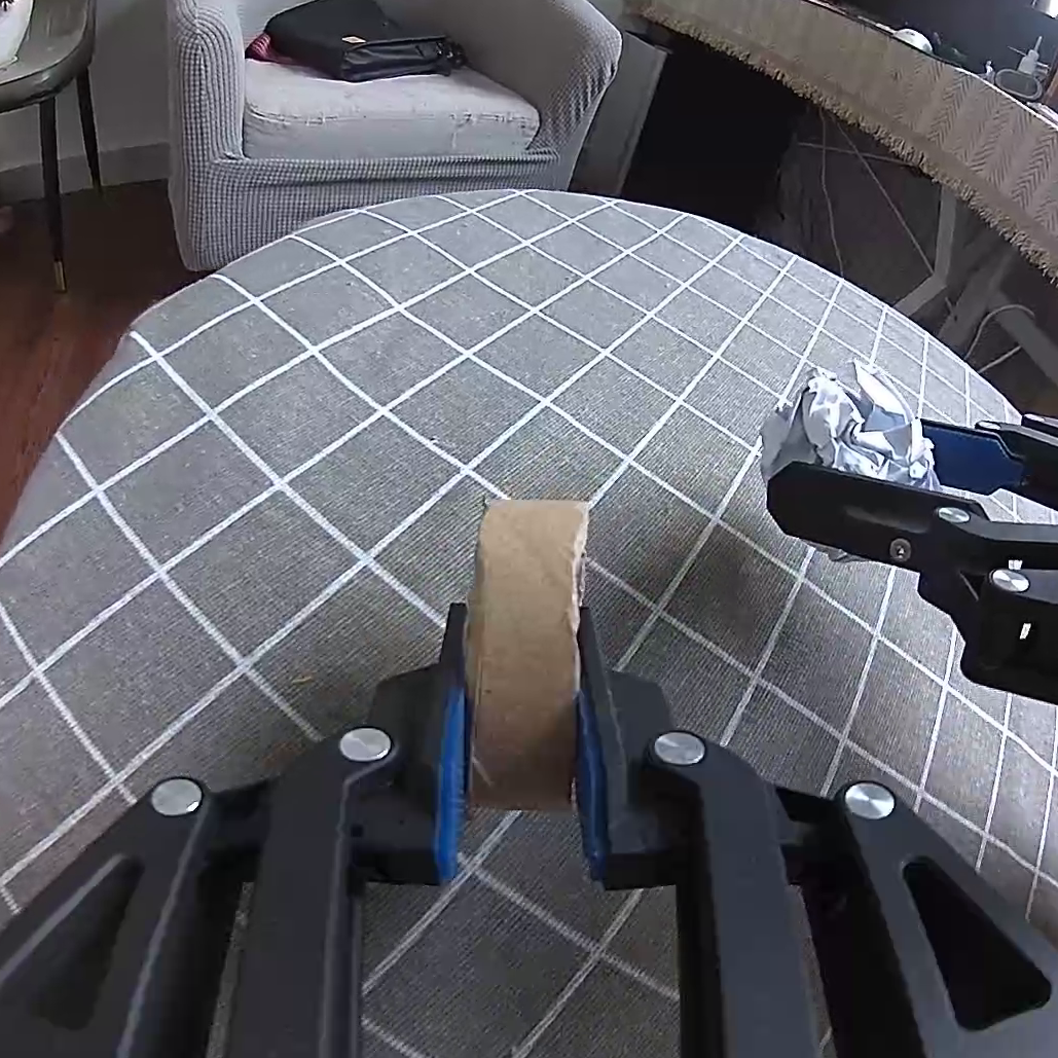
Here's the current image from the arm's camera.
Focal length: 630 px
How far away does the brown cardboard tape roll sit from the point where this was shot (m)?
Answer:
0.108
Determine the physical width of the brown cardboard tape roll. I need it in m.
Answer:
0.017
